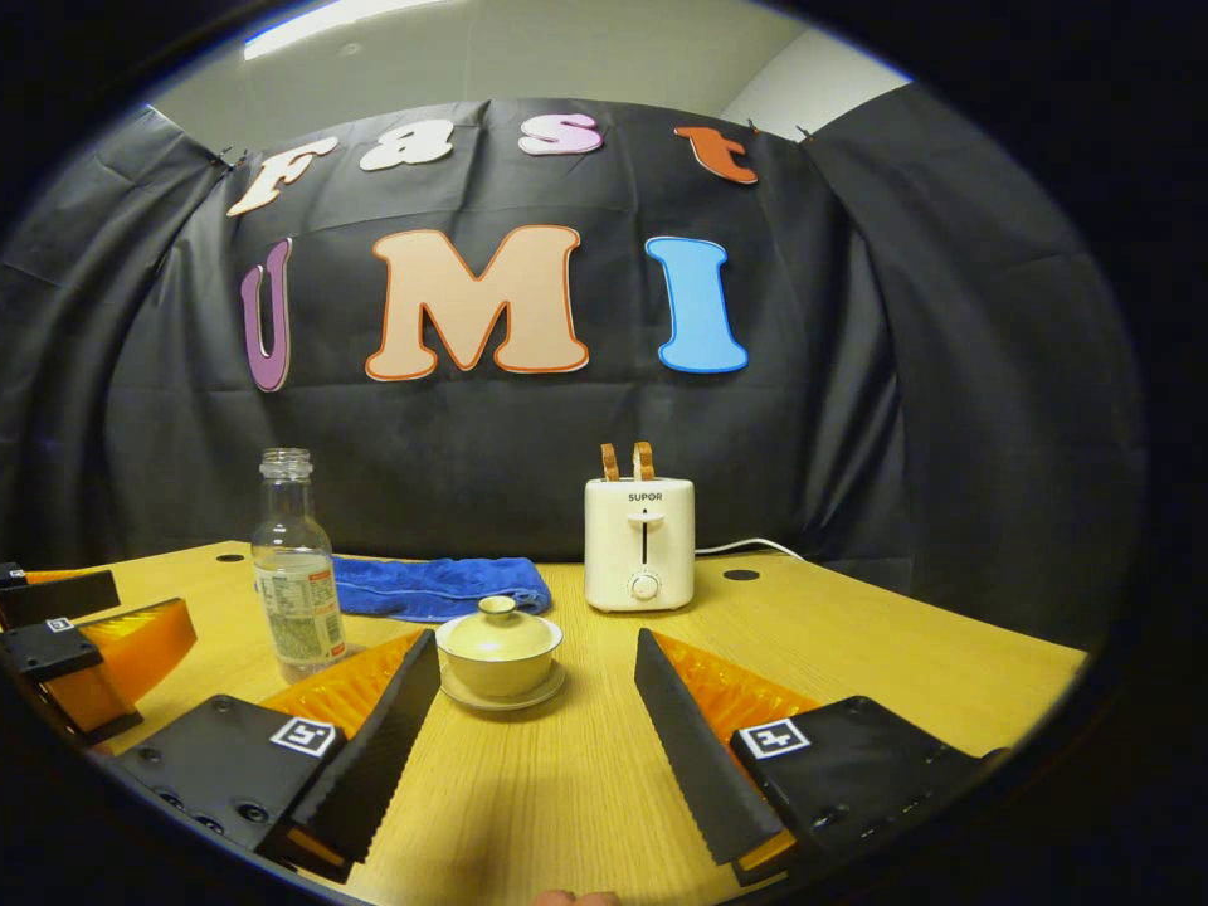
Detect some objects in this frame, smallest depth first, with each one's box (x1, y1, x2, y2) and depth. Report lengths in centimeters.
1. clear bottle: [252, 448, 347, 682], 23.3 cm
2. white toaster: [584, 477, 695, 612], 43.0 cm
3. blue towel: [335, 557, 551, 623], 46.0 cm
4. colorful letter sign: [240, 238, 292, 393], 62.7 cm
5. colorful letter sign: [365, 225, 589, 381], 63.8 cm
6. colorful letter sign: [644, 237, 747, 372], 64.6 cm

